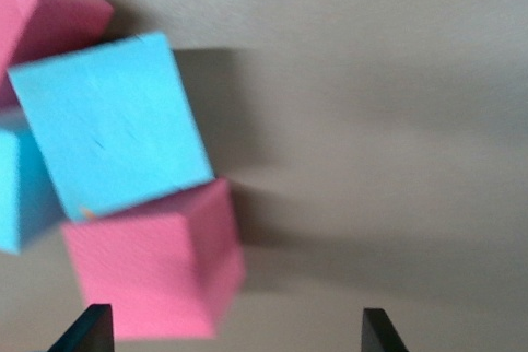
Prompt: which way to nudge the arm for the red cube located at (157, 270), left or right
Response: left

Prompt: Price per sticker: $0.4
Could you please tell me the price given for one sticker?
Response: The price given for one sticker is $0.4.

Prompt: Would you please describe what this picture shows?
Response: The picture shows pink and blue cubes clustered together on the left side of a plain greyish surface.

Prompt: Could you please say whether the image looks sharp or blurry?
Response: The image looks somewhat blurry, with soft edges.

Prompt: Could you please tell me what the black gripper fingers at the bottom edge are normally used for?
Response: They are normally used for grasping and holding objects.

